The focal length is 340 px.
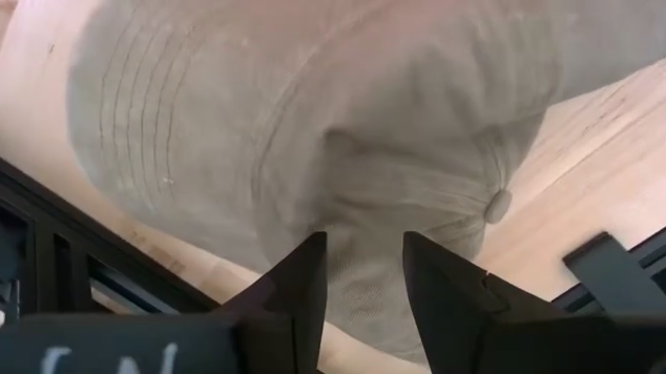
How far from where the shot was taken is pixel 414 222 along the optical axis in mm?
155

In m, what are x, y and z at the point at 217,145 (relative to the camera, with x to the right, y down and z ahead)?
(-0.051, -0.018, 0.151)

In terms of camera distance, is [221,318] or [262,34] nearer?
[221,318]

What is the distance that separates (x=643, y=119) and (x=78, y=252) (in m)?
0.283

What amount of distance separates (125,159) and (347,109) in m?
0.114

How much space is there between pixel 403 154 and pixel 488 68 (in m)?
0.043

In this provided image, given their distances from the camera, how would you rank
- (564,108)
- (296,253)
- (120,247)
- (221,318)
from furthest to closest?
(120,247) → (564,108) → (296,253) → (221,318)

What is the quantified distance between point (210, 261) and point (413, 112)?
0.473ft

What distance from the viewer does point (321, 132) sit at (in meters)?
0.131

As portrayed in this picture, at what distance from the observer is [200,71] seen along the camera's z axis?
5.58 inches

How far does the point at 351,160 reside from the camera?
0.450 feet

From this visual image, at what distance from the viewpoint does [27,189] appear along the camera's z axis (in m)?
0.182

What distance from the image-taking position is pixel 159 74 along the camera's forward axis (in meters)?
0.145

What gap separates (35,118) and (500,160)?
229 millimetres

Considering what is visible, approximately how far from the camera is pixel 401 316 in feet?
0.584

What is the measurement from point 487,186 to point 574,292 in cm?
10.6

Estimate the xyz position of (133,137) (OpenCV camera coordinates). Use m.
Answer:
(-0.093, -0.023, 0.159)

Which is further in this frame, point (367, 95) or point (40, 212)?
point (40, 212)

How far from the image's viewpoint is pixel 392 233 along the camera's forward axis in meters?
0.156

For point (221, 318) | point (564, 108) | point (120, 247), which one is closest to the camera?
point (221, 318)

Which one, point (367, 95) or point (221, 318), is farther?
point (367, 95)

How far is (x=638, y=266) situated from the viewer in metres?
0.184

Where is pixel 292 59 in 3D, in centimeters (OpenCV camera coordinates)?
(-1.5, -4.9, 13.1)
